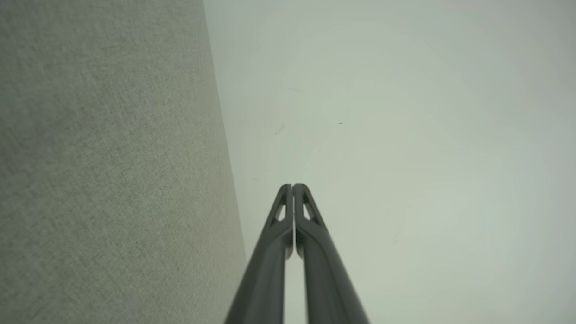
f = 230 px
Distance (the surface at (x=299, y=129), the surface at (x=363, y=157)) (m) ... 0.178
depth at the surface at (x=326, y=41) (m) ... 0.483
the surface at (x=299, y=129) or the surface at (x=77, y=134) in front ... surface at (x=77, y=134)
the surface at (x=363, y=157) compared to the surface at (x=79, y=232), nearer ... surface at (x=79, y=232)
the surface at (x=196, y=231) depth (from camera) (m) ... 0.265
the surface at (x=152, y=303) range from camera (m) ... 0.186
